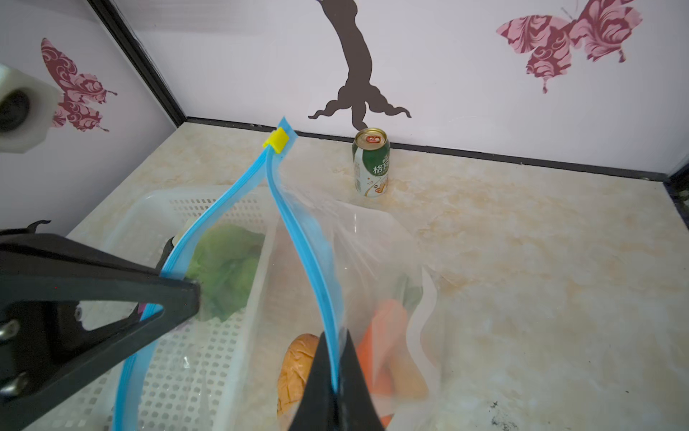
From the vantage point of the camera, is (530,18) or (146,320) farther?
(530,18)

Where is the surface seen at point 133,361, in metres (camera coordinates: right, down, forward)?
(-0.106, 0.078, 0.128)

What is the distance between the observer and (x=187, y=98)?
714 mm

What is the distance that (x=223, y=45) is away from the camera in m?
0.560

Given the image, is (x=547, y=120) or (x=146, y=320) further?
(x=547, y=120)

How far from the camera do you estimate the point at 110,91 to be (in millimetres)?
612

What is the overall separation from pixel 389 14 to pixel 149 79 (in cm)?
65.6

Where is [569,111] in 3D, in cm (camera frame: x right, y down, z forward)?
(42.5, -15.6, 43.5)

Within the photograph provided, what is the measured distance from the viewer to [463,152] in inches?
20.95

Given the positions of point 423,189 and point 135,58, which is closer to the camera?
point 423,189

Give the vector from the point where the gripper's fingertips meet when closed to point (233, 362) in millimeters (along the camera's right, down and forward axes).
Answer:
(-103, 102, 154)

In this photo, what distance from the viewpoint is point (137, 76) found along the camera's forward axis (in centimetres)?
65.9

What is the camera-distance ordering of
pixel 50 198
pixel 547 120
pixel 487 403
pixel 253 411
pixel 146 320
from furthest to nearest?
pixel 50 198
pixel 547 120
pixel 253 411
pixel 487 403
pixel 146 320

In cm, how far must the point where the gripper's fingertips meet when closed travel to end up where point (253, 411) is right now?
30.5

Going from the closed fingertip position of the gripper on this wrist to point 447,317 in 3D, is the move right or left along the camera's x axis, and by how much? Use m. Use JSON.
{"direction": "right", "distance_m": 0.160}

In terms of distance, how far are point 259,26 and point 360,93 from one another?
24.8 centimetres

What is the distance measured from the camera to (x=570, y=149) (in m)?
0.474

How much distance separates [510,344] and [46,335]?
1.402ft

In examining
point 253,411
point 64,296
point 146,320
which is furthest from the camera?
point 253,411

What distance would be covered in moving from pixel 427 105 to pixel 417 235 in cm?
26.9

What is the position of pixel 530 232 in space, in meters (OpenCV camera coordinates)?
(0.319, 0.044, 0.392)

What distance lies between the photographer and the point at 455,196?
0.453m

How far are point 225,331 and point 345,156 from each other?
39.2 centimetres

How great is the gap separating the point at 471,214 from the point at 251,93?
0.580 m

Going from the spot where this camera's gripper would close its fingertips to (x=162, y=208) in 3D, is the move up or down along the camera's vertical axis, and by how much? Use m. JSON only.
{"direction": "up", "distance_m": 0.043}

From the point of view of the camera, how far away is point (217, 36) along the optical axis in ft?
1.802

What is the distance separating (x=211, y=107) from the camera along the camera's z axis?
71.1 centimetres
